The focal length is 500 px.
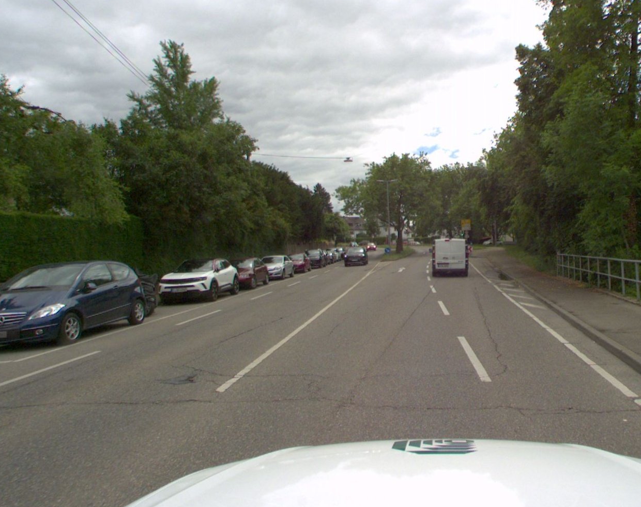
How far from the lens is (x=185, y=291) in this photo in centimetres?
1821

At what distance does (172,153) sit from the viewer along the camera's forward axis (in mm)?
21075

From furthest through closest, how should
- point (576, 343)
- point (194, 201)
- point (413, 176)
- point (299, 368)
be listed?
point (413, 176)
point (194, 201)
point (576, 343)
point (299, 368)

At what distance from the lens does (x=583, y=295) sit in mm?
12915

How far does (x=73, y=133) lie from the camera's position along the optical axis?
18.8 meters

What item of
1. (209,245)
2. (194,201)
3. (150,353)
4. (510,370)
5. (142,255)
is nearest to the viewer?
(510,370)

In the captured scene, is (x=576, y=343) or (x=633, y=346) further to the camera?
(x=576, y=343)

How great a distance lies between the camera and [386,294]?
54.5 feet

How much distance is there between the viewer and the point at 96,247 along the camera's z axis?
18.7 meters

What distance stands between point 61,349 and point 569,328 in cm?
925

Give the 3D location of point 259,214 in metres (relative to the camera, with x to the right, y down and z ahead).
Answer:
(-3.47, -2.43, 33.08)

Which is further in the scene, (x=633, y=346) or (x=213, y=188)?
(x=213, y=188)

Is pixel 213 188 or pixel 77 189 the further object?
pixel 213 188

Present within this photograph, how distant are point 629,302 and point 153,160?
1760 centimetres

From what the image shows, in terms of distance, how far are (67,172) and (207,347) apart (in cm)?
1200

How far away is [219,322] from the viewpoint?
12197mm

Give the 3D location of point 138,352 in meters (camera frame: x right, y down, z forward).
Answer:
(-2.81, 1.58, 8.97)

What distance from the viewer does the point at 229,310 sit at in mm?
14727

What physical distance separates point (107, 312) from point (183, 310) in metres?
4.09

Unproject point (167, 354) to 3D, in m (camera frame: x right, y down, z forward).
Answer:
(-2.27, 1.55, 8.52)

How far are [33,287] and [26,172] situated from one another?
8.00 m

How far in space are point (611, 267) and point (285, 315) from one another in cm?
974

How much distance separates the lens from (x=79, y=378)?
24.0ft
